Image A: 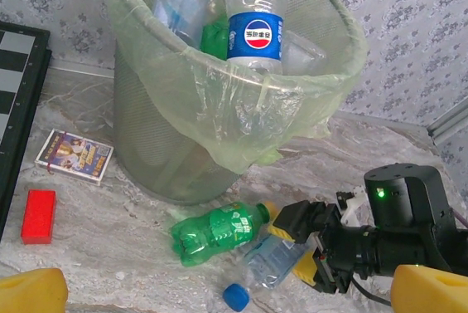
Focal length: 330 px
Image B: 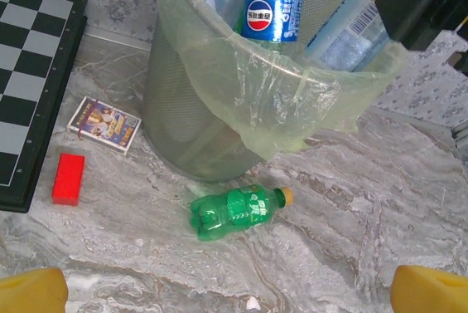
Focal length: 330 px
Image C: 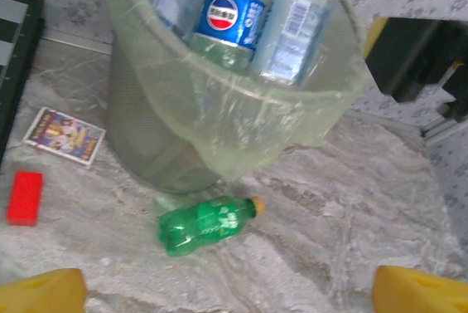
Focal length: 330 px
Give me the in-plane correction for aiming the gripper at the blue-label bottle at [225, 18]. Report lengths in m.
left by 0.001 metres / up by 0.064 metres

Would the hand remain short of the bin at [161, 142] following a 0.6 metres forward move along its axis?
nope

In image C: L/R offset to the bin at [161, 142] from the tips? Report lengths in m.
left by 0.072 metres

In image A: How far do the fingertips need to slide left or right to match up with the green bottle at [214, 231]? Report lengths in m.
left by 0.015 metres

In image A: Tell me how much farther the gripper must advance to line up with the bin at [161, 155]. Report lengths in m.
~0.282 metres

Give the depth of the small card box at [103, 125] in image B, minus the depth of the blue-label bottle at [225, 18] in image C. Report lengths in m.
0.191 metres

